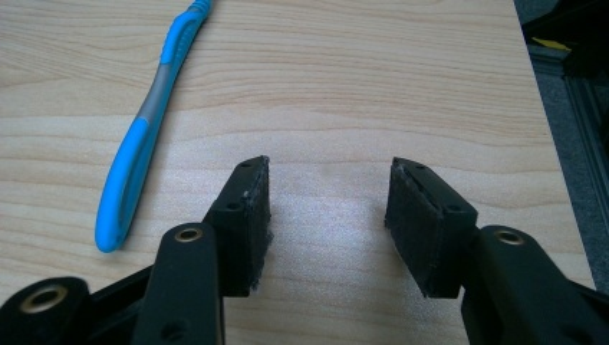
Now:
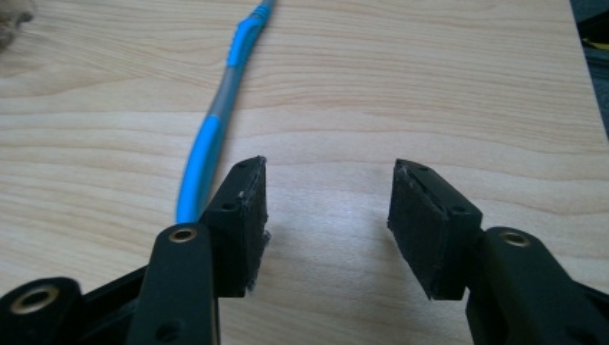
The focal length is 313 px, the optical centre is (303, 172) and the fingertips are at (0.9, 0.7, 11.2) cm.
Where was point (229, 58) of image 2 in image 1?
[162, 54]
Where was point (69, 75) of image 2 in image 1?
out of view
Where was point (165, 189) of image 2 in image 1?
[90, 201]
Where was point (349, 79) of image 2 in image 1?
[296, 76]
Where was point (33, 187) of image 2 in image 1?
out of view
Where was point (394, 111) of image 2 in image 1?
[342, 108]
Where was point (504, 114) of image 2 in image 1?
[453, 108]
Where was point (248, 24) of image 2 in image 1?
[185, 18]
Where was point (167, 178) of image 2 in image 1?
[92, 190]
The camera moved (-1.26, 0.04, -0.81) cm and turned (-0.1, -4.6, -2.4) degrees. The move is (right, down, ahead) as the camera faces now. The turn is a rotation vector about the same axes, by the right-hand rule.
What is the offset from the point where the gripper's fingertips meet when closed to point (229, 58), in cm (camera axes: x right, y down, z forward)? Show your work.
In image 1: (162, 54)
Lens distortion: small
Corrected for the turn = (162, 54) rotated by (0.1, 4.6, 2.4) degrees = (196, 52)
Disparity in x = 196 - 229 = -33 px
Pixels from centre = 196 - 303 = -107 px
Depth = (focal length × move right - pixels from centre × move ahead) / disparity = (313 × (-1.26) - (-107) × (-0.81)) / (-33) = (-394.38 - 86.67) / (-33) = -481.05 / (-33) = 14.6 cm
Right of the camera = (x - centre x) × depth / focal length = (229 - 303) × 14.6 / 313 = -3.5 cm
Down from the camera = (y - centre y) × depth / focal length = (58 - 172) × 14.6 / 313 = -5.3 cm
From the fingertips = (right, down, depth) - fingertips = (-3.5, -5.3, 14.6) - (0.9, 0.7, 11.2) = (-4.4, -6.0, 3.4) cm
Between the fingers? no
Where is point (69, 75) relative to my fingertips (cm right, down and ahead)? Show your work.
In image 1: out of view, so can't triangulate
Estimated depth ≈ 16.3 cm
Right of the camera = (x - centre x) × depth / focal length = (69 - 303) × 16.3 / 313 = -12.2 cm
Down from the camera = (y - centre y) × depth / focal length = (75 - 172) × 16.3 / 313 = -5.1 cm
From the fingertips = (right, down, depth) - fingertips = (-12.2, -5.1, 16.3) - (0.9, 0.7, 11.2) = (-13.1, -5.8, 5.1) cm
Between the fingers? no
